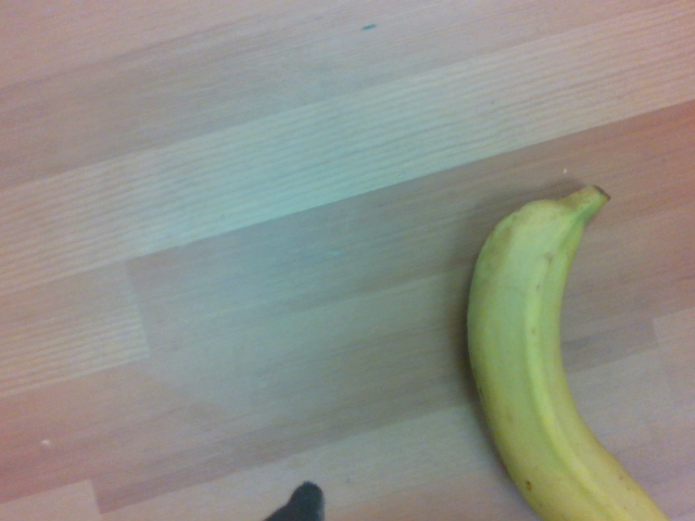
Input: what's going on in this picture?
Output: a banana is lying on a wooden surface on the right side, with a small dark tip poking in at the bottom edge.
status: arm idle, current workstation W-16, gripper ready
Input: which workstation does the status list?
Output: the workstation listed is W-16.
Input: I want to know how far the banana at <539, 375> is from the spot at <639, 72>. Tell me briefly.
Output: Measured point to point, the banana at <539, 375> and the spot at <639, 72> are 129 millimeters apart.
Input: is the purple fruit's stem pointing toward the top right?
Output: yes, but the fruit is yellow-green, not purple
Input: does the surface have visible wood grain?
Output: yes, it does
